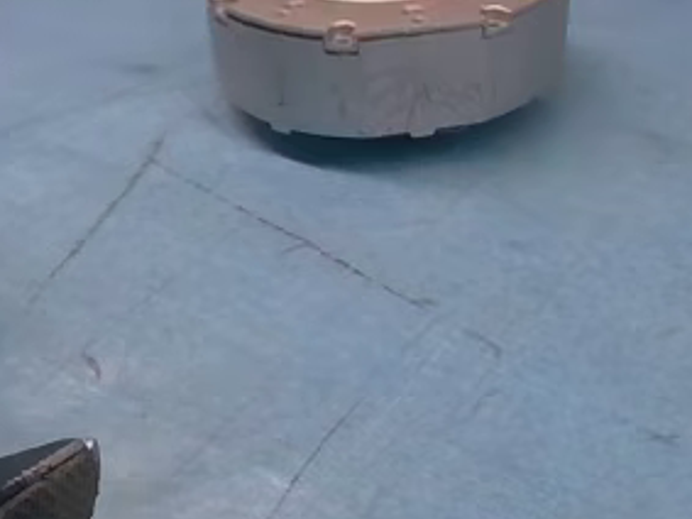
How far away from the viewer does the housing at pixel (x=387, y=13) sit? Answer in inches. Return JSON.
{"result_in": 9.7}
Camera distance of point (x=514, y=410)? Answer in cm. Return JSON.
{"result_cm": 18.3}
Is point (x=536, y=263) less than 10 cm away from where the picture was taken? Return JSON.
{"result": false}
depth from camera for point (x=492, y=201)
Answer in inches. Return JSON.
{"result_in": 9.7}
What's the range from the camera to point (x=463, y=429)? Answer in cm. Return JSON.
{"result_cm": 18.1}
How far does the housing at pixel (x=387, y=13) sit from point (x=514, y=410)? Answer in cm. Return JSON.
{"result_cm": 11.1}
